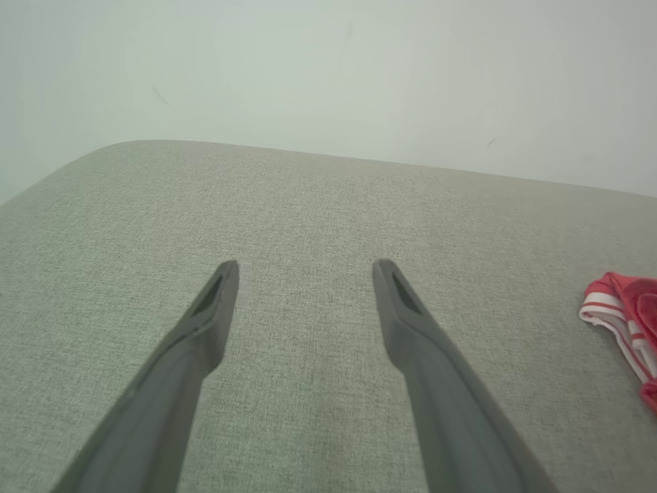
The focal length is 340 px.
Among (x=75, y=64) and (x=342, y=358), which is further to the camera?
(x=75, y=64)

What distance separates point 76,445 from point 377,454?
141 mm

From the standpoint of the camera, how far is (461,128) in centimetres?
59.4

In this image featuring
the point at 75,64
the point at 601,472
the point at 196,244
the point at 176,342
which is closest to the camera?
the point at 176,342

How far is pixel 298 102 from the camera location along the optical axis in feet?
1.891

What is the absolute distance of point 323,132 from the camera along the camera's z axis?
601mm

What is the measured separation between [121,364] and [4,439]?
0.194 ft

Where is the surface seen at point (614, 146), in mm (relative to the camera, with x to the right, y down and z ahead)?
(494, -173, 601)

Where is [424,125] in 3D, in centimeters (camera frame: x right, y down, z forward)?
(16.4, -20.8, 59.2)

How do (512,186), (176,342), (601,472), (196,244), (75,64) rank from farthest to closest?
(75,64), (512,186), (196,244), (601,472), (176,342)

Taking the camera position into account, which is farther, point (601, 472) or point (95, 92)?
point (95, 92)

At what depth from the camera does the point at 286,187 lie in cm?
33.8

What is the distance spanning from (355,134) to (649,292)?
0.476m

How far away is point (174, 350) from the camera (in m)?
0.071

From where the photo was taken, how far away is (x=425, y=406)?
7.1cm

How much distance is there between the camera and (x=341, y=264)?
0.803 ft

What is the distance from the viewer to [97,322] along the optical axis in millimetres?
189

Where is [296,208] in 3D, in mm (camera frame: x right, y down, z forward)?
(-29, -35, 302)

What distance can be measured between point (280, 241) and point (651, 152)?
710 mm

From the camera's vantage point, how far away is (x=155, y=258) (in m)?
0.235

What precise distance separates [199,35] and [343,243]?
47.8cm

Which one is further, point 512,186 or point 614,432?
point 512,186

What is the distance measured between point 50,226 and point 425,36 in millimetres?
553
